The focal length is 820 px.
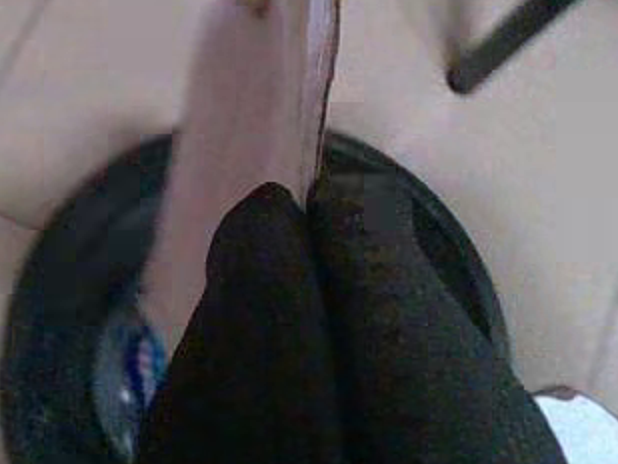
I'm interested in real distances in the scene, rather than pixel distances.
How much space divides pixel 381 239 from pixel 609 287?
676 mm

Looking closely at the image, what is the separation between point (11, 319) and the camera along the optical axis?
41.1 centimetres

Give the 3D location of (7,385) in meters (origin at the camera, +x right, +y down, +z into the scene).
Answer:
(-0.158, 0.080, 0.418)

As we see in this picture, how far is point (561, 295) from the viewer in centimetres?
69.6

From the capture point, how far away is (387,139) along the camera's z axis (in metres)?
0.673

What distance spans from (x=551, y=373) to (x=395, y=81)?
26.9 centimetres

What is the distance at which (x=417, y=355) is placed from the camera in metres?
0.065

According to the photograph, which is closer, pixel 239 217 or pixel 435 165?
pixel 239 217

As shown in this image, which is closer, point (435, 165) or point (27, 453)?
point (27, 453)

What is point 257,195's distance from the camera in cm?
9.1

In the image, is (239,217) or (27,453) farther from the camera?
(27,453)

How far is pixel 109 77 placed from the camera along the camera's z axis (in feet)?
2.094

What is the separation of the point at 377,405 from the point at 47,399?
0.460 meters

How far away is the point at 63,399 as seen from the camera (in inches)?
20.39

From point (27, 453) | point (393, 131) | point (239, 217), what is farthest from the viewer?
point (393, 131)

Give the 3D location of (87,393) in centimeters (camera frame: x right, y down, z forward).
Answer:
(-15.0, 10.8, 54.4)

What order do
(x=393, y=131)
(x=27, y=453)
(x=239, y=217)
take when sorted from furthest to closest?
(x=393, y=131) > (x=27, y=453) > (x=239, y=217)

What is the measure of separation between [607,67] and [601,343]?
0.244m

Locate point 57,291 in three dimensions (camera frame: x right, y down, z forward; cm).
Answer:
(-14.9, 3.5, 47.2)

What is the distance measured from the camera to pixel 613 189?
724 mm

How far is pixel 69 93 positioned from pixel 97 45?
1.83 inches

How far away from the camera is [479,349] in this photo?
67 millimetres

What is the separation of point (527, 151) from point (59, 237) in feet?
1.397
